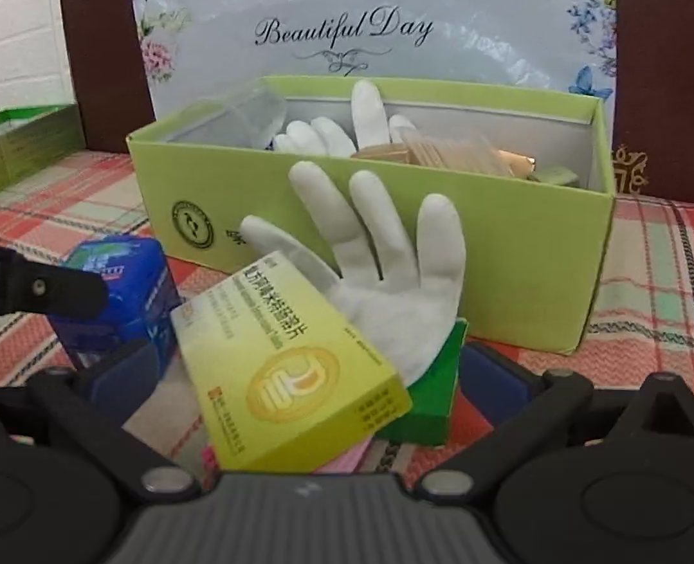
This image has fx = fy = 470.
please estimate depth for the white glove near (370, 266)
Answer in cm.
22.7 centimetres
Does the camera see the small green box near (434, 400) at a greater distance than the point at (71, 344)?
no
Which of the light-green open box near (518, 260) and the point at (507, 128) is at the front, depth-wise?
the light-green open box near (518, 260)
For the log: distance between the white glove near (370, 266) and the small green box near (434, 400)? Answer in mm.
75 millimetres
